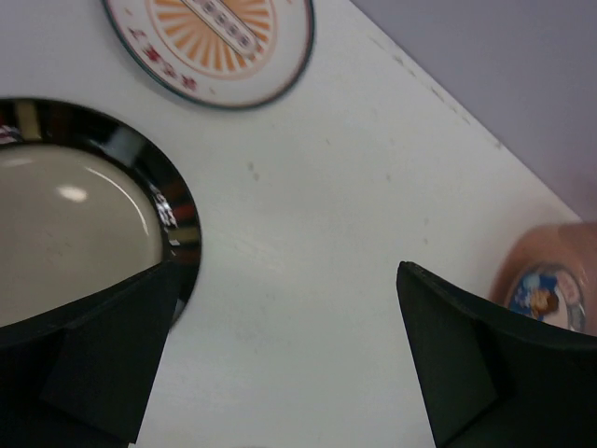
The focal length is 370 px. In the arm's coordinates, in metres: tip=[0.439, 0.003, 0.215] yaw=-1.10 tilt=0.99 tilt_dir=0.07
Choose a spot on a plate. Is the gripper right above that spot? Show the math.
Plate: pixel (222, 53)
Spot straight below the gripper: (183, 246)
Gap right in the picture ~ 0.040 m
Gap up in the picture ~ 0.182 m
Picture right, in the arm's axes = (cos(yaw), sin(yaw)) = (cos(-1.10), sin(-1.10)) = (0.454, -0.891)
Picture up, in the arm's axes = (-sin(yaw), cos(yaw)) = (0.891, 0.454)
Move = gap right * picture right + gap up * picture up = 0.040 * (0.454, -0.891) + 0.182 * (0.891, 0.454) = (0.180, 0.047) m
Target = tip + move = (0.439, 0.003) + (0.180, 0.047) = (0.619, 0.050) m
Length of the move = sqrt(0.180**2 + 0.047**2) = 0.186 m
Lined up (within 0.02 m)? 0.186 >= 0.02, so no
